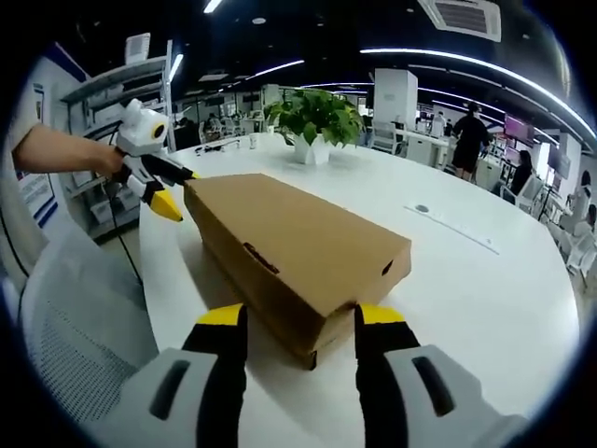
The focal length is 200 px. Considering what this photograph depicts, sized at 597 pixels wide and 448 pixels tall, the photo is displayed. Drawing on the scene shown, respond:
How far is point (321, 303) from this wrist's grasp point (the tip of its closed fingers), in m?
0.030

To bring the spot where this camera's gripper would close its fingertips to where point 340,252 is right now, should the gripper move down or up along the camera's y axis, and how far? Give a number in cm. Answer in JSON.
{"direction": "up", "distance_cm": 3.2}

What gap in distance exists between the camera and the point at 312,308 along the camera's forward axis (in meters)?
0.097

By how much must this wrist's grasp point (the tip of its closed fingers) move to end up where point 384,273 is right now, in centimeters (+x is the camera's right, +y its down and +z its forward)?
(5.3, -1.6, 0.7)

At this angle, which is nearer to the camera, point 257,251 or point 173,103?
point 257,251

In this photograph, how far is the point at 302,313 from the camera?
0.335ft

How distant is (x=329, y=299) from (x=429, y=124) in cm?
608.4

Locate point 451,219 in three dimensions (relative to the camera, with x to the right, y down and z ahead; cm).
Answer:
(39.5, -0.2, 40.0)

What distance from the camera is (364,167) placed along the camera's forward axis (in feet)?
2.418

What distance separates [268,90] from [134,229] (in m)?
6.179

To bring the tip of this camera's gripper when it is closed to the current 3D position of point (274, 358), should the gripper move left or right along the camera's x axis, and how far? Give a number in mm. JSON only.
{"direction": "left", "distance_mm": 37}

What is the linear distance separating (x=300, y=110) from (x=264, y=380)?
0.696m

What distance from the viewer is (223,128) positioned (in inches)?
226.28

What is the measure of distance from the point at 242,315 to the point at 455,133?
2.995m

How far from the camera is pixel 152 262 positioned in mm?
281

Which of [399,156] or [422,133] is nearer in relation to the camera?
[399,156]

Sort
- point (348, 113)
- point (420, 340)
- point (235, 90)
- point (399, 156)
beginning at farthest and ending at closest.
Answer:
point (235, 90)
point (399, 156)
point (348, 113)
point (420, 340)

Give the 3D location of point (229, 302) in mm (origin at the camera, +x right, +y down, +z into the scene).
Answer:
(-92, 108, 229)

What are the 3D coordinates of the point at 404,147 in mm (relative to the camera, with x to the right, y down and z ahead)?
(1832, -1282, 2905)

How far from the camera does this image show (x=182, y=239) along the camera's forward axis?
1.130 ft

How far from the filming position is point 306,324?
0.328ft

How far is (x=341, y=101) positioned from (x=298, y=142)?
9.10 inches

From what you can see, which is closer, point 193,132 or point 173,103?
point 193,132

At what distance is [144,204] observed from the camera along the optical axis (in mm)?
485

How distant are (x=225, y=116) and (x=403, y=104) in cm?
570.4

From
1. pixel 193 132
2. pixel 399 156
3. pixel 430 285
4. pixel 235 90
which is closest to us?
pixel 430 285

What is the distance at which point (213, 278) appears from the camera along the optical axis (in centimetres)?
26.5
